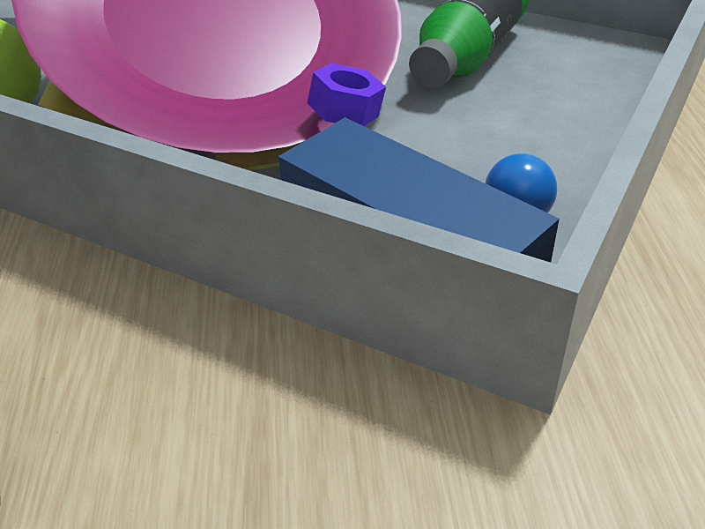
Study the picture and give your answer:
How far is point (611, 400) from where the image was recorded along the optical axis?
0.365m

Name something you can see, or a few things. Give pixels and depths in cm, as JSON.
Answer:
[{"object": "nut", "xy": [344, 99], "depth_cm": 46.4}, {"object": "ball", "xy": [525, 180], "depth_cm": 42.8}]

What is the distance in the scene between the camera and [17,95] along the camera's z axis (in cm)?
52.5

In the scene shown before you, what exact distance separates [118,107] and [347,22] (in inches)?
6.74

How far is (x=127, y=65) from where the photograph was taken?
500mm

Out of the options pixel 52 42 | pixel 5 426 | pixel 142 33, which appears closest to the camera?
pixel 5 426

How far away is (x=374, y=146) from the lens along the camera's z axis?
1.436 ft

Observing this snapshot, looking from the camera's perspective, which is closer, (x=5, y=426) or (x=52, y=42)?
(x=5, y=426)

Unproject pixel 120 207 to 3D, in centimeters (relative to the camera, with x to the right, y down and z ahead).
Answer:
(-12.2, -3.0, 42.3)

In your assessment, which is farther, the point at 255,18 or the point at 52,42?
the point at 255,18

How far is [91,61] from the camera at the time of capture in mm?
488

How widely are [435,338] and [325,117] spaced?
0.168 m

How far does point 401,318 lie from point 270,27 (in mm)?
263

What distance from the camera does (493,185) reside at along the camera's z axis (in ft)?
1.436

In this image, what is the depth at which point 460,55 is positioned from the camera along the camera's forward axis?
54.7 centimetres

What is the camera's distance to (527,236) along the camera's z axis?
378 mm

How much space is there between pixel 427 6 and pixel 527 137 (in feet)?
0.683

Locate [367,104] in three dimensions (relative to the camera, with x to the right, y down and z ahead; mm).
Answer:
(9, -93, 467)
